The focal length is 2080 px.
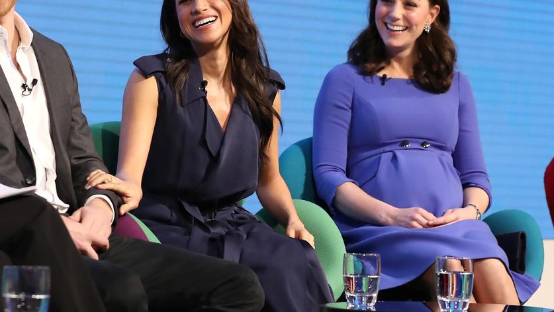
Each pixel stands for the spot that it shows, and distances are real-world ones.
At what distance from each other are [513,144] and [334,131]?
10.6ft

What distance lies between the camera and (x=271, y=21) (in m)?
8.76

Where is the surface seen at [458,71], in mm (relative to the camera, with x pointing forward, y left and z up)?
(7817, -684, 317)

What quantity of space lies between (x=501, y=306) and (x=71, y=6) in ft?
9.52

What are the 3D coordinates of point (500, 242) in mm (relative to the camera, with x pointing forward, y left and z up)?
(7185, -775, -301)

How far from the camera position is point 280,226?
6.79 metres

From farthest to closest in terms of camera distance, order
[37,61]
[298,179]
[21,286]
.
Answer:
[298,179] > [37,61] > [21,286]

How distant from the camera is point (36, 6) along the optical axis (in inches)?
298

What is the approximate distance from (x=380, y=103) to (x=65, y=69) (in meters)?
1.80

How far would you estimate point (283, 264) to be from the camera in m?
5.91

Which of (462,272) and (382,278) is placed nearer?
(462,272)

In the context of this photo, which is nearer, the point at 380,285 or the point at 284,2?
the point at 380,285

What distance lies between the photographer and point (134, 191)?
5.78 metres

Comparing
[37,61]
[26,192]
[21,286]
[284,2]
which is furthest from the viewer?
[284,2]

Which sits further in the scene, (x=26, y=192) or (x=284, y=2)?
(x=284, y=2)

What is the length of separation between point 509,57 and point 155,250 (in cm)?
504

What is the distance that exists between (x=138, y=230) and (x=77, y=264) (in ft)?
4.93

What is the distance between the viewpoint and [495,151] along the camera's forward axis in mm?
10199

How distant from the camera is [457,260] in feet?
16.8

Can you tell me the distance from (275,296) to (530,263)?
1485mm

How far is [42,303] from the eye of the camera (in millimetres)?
3496

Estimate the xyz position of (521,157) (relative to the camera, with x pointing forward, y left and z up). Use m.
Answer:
(10.43, -1.23, -0.01)

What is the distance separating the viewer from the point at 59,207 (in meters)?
5.56
